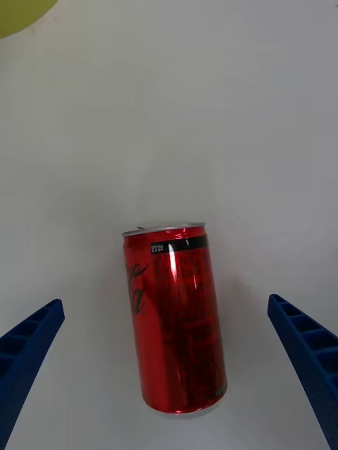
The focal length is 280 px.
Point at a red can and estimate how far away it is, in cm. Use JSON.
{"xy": [175, 320], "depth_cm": 14.7}
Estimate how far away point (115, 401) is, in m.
0.200
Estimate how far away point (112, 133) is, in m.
0.208
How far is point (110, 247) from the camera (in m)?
0.206
